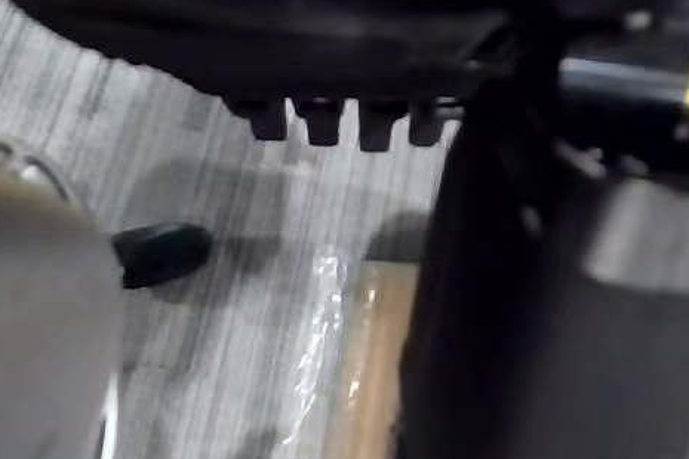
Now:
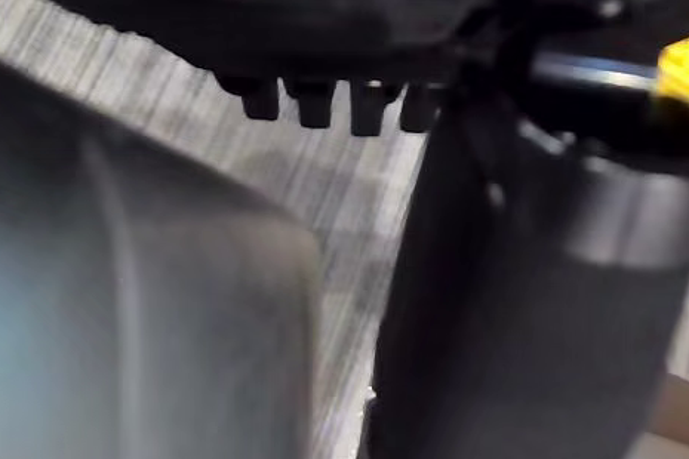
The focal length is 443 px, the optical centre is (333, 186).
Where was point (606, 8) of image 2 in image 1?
on the gripper
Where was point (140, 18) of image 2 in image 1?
on the gripper
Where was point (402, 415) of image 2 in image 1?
on the gripper
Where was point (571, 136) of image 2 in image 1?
on the gripper
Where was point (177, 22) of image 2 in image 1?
on the gripper
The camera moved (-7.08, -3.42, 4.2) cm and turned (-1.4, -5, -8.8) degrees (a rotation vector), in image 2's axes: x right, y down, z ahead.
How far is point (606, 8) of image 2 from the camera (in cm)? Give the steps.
Same point in image 1: it moves with the camera, so can't triangulate
Estimated depth ≈ 5.1 cm
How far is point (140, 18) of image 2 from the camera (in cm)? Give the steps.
Same point in image 1: it moves with the camera, so can't triangulate
Estimated depth ≈ 5.6 cm
